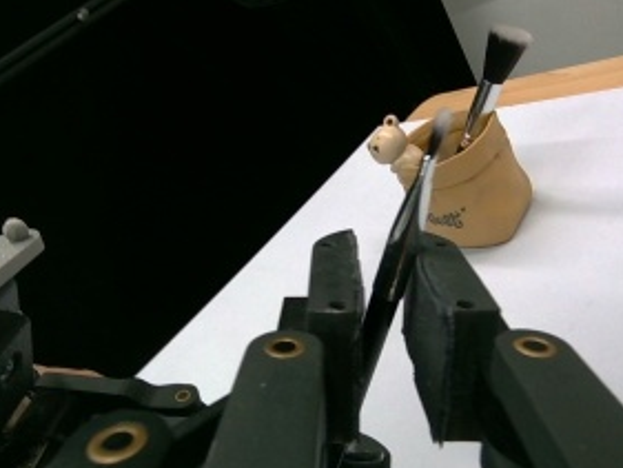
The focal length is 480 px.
### Looking at this photo, what's the depth of the spot at pixel (94, 265), in inches?
roughly 42.7 inches

### please estimate depth for the spot at pixel (87, 7)
(in inches)
roughly 41.1 inches

### Give me the depth of the spot at pixel (271, 358). (in inches)
roughly 2.8 inches

### distance from camera to the spot at pixel (302, 222), in inches?
roughly 21.7 inches

